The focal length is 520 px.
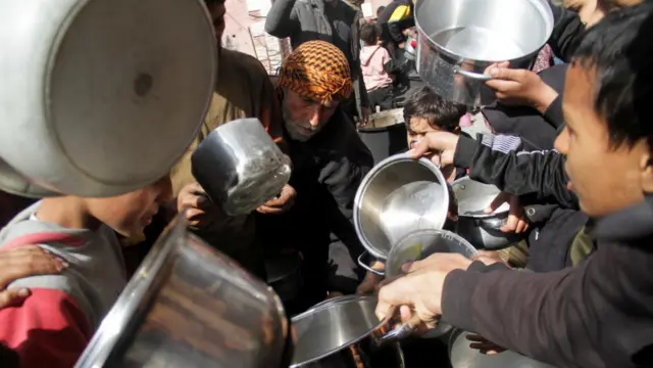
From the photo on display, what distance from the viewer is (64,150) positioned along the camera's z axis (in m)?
0.66

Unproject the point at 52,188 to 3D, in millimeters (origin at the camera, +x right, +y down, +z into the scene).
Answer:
(-373, 6, 708)

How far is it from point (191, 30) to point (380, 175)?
94cm

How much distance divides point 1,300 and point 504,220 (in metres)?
1.45

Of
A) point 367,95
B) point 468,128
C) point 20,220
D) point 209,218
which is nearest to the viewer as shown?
point 20,220

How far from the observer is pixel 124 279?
1.23m

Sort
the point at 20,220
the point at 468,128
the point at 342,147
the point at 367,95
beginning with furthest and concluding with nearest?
the point at 367,95 → the point at 468,128 → the point at 342,147 → the point at 20,220

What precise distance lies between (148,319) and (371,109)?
12.7 feet

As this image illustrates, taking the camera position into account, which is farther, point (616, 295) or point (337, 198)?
point (337, 198)

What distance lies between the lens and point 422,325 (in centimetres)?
112

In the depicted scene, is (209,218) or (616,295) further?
(209,218)

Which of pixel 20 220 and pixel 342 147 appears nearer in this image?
pixel 20 220

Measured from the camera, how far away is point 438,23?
5.61 ft

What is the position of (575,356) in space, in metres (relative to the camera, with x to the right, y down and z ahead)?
(0.39, 0.27, 0.82)

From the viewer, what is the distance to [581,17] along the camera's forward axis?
188 centimetres

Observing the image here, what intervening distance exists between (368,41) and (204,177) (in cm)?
370

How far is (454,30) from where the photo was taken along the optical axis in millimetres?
1747

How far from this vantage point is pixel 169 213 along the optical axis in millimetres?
1541

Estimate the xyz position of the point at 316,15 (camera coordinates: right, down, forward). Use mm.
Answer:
(-67, -1157, 3582)

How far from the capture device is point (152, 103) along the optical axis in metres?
0.79

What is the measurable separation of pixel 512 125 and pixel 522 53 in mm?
230

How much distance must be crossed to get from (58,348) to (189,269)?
0.25 m

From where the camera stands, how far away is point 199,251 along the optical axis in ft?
2.98
